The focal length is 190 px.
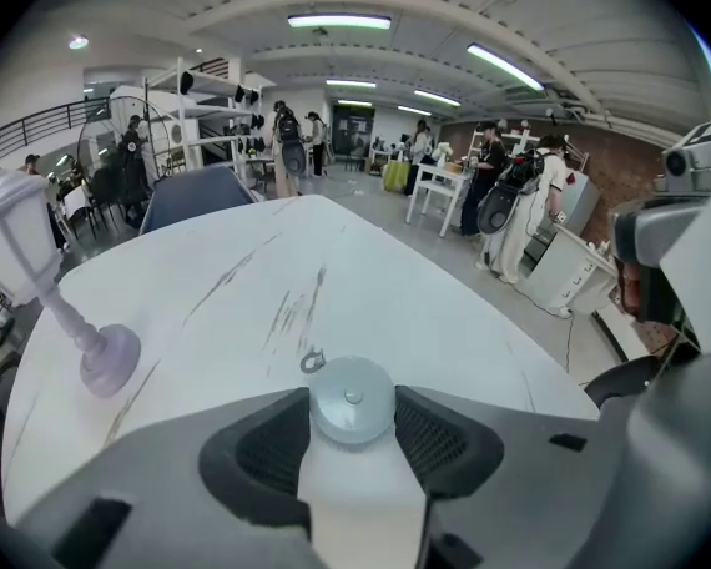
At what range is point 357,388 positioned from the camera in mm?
92

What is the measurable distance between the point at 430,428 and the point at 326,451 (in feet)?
0.26

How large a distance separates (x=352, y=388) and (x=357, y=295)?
12.6 centimetres

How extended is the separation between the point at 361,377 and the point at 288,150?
112.57 inches

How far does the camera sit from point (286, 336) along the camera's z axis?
0.522 feet

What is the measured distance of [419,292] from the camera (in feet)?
0.74

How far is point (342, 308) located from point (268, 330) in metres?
0.08

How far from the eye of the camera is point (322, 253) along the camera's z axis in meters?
0.27

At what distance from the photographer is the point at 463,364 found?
0.506ft

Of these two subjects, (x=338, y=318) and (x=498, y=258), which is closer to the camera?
(x=338, y=318)

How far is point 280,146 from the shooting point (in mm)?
2211

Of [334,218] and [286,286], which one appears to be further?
[334,218]

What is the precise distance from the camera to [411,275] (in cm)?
25.2

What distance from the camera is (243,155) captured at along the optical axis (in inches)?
97.26

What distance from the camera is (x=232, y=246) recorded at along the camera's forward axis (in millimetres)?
263

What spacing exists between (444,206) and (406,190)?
2.981ft

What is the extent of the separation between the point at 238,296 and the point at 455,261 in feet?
7.25

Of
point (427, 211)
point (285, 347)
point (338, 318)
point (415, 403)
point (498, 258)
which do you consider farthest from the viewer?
point (427, 211)

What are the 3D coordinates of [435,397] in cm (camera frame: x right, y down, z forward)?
(3.7, 5.0, 7.3)

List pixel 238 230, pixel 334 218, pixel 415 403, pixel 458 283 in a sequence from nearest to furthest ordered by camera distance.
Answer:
pixel 415 403, pixel 458 283, pixel 238 230, pixel 334 218

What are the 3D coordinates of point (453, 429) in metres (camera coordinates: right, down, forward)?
(0.034, 0.050, 0.051)

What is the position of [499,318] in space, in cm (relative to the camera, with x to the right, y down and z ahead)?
(18.4, 4.1, 20.5)

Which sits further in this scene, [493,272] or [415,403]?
[493,272]
